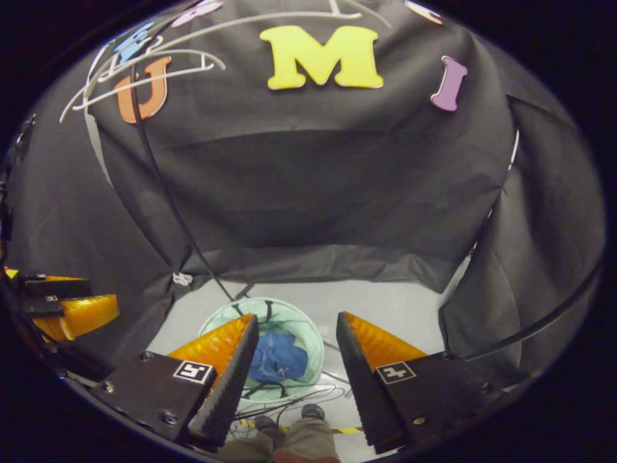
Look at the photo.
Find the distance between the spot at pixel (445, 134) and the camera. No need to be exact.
57 cm.

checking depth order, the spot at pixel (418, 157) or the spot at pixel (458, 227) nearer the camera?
The spot at pixel (418, 157).

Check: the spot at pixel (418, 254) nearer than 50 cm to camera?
No.

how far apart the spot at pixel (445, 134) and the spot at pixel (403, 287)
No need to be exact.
90 cm.

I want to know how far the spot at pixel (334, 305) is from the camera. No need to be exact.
101 cm.

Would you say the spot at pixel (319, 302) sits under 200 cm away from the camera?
Yes.

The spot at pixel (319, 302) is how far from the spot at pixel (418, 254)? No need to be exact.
67 cm.

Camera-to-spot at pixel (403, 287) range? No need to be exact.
103 cm.

